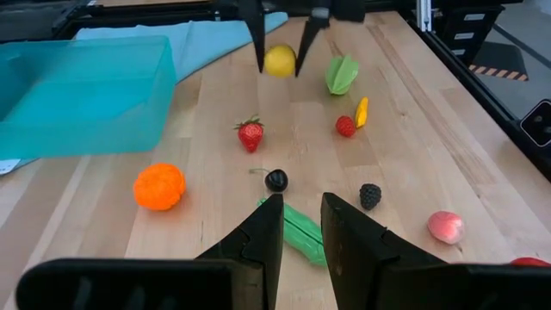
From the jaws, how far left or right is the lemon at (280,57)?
Something like 0.3 inches to the left.
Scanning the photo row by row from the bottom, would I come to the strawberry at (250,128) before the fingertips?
No.
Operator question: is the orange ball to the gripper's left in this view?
Yes
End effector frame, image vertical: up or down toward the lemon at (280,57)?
Up in the wrist-cam view.
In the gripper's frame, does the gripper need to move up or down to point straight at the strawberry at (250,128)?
It's down in the gripper's frame.
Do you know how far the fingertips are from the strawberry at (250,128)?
It measures 9.5 inches.
